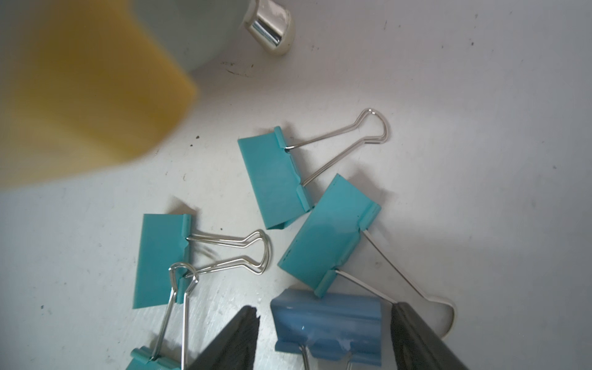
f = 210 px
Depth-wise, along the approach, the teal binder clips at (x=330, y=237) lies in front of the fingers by 1.5 cm.
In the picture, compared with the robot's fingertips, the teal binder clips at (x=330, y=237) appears higher.
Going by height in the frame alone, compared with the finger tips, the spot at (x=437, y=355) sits lower.
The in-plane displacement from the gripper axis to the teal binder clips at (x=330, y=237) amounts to 0.5 cm right and 2.8 cm up.
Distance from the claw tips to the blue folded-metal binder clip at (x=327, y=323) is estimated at 0.8 cm.
